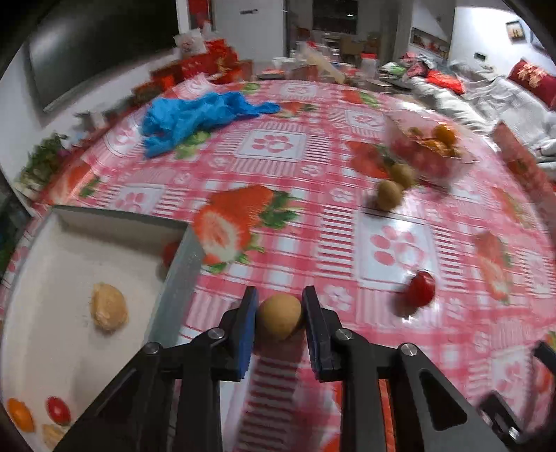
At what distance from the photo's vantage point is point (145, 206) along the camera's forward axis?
18.4 cm

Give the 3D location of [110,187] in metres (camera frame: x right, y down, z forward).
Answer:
(-0.210, -0.051, 0.208)

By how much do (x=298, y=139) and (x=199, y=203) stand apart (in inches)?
5.67

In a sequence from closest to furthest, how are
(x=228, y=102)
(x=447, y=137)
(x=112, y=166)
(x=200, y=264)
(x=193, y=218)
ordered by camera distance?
(x=200, y=264) → (x=193, y=218) → (x=447, y=137) → (x=112, y=166) → (x=228, y=102)

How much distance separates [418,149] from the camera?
0.174 metres

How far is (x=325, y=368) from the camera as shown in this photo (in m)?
0.062

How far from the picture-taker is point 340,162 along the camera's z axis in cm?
21.7

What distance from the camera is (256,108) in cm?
30.8

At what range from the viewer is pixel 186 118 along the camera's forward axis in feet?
0.814

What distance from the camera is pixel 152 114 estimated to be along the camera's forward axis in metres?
0.273

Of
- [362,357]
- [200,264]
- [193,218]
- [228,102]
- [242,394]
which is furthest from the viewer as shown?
[228,102]

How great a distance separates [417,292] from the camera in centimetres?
11.0

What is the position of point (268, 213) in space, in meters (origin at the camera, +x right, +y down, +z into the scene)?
(-0.008, -0.010, 0.172)

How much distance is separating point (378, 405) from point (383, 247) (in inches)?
4.96

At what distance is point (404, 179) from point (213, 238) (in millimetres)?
177

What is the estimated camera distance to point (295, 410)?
0.084 meters

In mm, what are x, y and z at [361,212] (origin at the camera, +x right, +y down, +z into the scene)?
(70, -12, 172)

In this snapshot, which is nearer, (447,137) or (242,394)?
(242,394)

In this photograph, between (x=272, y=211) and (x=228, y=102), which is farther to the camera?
(x=228, y=102)

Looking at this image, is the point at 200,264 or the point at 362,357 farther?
the point at 200,264

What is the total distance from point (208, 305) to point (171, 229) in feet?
0.174

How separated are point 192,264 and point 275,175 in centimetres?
11.8

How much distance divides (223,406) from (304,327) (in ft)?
0.219
